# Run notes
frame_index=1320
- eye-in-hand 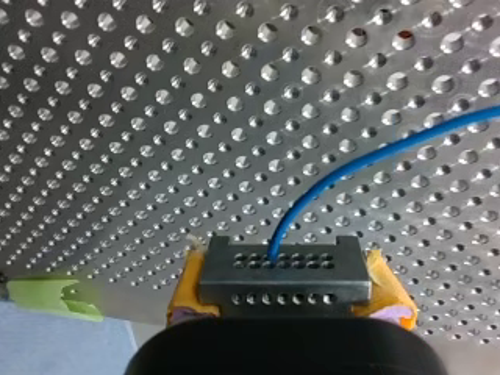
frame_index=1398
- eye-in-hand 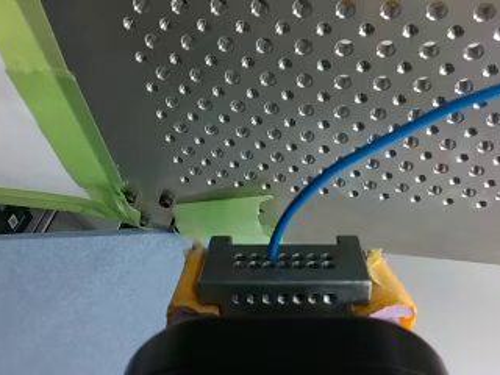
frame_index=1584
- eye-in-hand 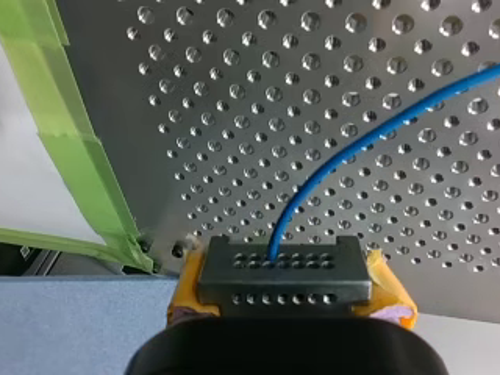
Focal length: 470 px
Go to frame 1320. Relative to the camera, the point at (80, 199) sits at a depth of 34 cm.
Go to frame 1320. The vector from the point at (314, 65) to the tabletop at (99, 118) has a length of 13 cm.
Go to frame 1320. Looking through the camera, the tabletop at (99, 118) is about 28 cm away.
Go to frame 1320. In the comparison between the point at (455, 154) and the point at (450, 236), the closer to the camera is the point at (455, 154).
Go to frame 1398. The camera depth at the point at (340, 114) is 27 cm.
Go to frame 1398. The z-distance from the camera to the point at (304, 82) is 26 cm.
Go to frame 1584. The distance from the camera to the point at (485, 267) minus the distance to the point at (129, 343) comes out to -17 cm.
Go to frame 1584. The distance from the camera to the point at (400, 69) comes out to 22 cm.
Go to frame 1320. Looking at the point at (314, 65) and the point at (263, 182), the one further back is the point at (263, 182).
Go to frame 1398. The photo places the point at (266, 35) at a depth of 24 cm.
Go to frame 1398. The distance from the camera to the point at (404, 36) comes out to 22 cm.
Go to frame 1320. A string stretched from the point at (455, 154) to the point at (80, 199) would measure 25 cm.
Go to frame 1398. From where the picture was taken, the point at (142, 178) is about 35 cm away.
